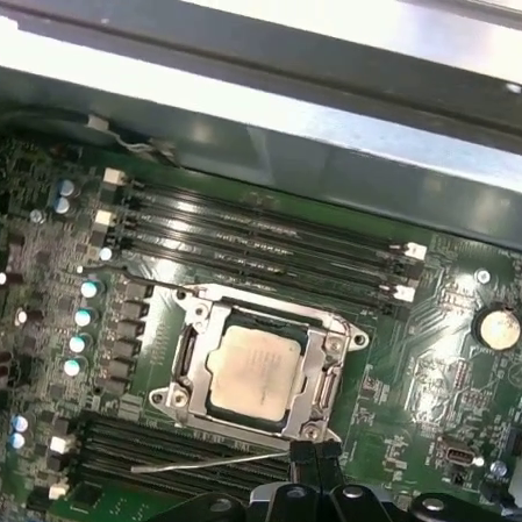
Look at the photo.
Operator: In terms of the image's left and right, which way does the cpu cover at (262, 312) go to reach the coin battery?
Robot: right
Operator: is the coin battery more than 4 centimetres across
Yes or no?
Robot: no
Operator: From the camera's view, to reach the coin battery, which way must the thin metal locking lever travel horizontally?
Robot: right
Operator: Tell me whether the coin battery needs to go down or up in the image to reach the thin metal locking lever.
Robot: down
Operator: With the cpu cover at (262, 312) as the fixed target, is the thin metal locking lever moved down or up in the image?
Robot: up
